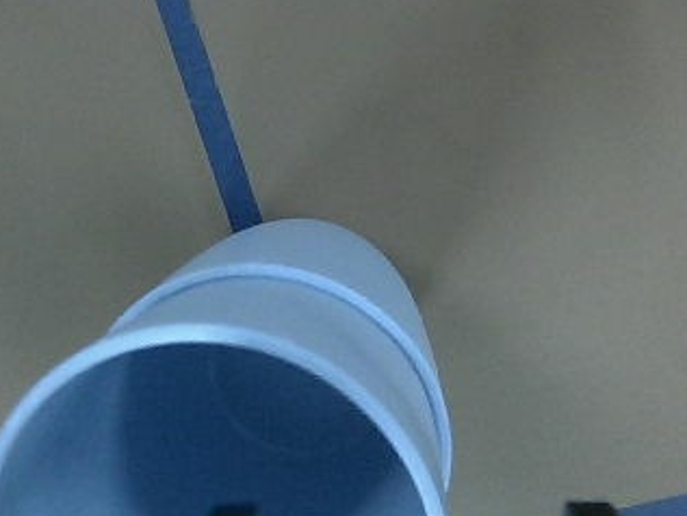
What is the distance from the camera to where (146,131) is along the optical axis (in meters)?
0.306

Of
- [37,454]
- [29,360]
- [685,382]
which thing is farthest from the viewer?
[29,360]

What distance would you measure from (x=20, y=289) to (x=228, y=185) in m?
0.077

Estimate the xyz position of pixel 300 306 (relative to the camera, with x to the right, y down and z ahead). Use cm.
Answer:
(-0.8, 0.9, 19.4)

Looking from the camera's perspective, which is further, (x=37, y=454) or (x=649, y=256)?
(x=649, y=256)

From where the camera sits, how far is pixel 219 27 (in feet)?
0.971

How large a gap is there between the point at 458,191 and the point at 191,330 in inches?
5.96

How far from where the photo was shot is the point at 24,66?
0.306 m

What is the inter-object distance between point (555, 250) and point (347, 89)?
0.256ft

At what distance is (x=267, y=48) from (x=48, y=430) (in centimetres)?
13.9

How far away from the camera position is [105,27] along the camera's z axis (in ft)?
0.984

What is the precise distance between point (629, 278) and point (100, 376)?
0.521 feet

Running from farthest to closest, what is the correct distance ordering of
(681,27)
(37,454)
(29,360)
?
(29,360) → (681,27) → (37,454)

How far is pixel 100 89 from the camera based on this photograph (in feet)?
1.001

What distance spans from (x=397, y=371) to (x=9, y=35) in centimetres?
17.8

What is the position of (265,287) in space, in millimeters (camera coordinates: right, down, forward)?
(-16, 6, 202)

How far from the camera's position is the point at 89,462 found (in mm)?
228

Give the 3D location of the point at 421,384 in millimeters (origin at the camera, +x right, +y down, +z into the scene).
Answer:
(17, 27, 217)

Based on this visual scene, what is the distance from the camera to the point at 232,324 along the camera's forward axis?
0.168 meters

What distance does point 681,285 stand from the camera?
29.9 cm

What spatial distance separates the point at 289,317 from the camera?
0.598ft

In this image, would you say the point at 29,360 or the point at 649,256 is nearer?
the point at 649,256

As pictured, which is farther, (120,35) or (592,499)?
(592,499)
